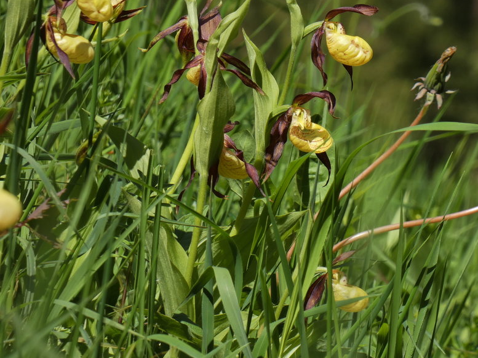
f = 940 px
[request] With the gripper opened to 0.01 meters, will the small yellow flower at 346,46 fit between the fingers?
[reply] no
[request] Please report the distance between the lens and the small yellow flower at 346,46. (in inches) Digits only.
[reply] 24.8
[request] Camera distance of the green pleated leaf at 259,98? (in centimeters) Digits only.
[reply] 60.4
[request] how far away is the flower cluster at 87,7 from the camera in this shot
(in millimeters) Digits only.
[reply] 610
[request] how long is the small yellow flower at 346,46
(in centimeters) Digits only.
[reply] 3.6
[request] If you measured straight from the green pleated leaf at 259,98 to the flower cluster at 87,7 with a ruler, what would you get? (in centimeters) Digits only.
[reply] 12.6
